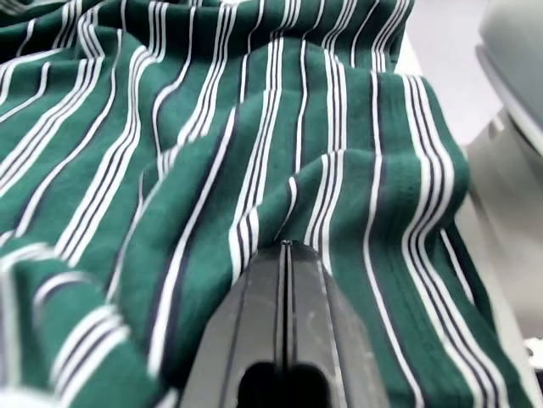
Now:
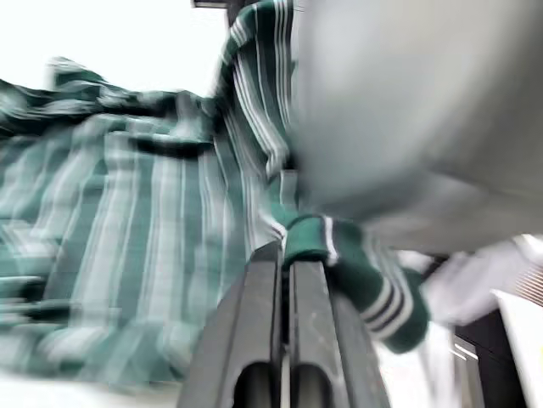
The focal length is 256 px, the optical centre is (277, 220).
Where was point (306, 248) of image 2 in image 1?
moved
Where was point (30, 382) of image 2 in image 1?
out of view
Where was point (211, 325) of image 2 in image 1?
on the gripper
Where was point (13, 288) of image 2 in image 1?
out of view
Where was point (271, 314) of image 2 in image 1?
on the gripper
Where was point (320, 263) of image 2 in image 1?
on the gripper
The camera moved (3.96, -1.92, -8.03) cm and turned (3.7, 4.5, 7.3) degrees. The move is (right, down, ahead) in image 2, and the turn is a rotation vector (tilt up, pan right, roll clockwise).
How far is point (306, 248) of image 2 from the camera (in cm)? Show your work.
Same point in image 1: it moved, so can't triangulate
Estimated depth ≈ 7.6 cm
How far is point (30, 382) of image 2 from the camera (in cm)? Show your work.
Same point in image 1: out of view, so can't triangulate
Estimated depth ≈ 13.8 cm
